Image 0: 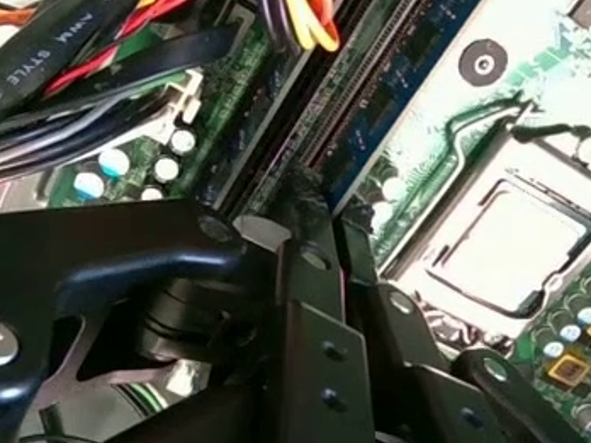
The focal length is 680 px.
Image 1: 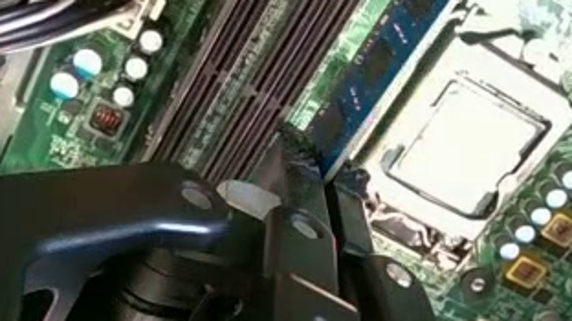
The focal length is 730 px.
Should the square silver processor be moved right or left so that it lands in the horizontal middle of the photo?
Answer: left
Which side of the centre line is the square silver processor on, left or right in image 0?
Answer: right
